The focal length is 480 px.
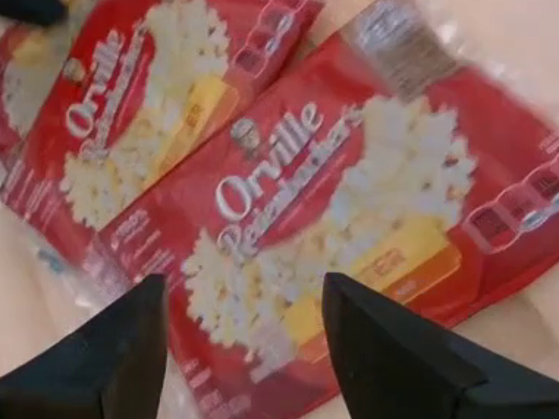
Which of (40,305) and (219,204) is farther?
(40,305)

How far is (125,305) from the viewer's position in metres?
0.08

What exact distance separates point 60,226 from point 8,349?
78mm

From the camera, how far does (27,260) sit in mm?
253

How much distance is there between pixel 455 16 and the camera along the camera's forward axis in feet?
0.64

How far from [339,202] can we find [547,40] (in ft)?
0.30

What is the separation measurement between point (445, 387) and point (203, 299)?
0.464ft

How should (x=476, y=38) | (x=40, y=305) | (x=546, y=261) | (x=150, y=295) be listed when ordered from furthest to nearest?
(x=40, y=305) → (x=476, y=38) → (x=546, y=261) → (x=150, y=295)

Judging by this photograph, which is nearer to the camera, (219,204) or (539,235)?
(539,235)

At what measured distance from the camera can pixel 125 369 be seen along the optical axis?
0.06 metres

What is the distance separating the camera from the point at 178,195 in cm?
20.8

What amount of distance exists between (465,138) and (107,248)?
0.520 ft

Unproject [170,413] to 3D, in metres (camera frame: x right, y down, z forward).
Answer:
(-0.047, 0.089, 0.200)

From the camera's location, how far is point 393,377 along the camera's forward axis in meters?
0.08

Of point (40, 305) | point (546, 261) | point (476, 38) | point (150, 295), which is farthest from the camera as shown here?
point (40, 305)

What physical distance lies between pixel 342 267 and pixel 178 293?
7.1 centimetres

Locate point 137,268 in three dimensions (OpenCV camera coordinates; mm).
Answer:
(-65, 27, 209)

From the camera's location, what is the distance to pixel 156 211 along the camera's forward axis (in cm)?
21.1

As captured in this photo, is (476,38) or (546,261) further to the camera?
(476,38)

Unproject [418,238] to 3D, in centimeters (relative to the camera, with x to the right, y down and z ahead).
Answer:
(4.7, 1.0, 17.1)

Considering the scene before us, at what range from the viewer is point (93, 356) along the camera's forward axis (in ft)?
0.21

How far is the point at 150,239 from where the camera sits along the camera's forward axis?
210mm
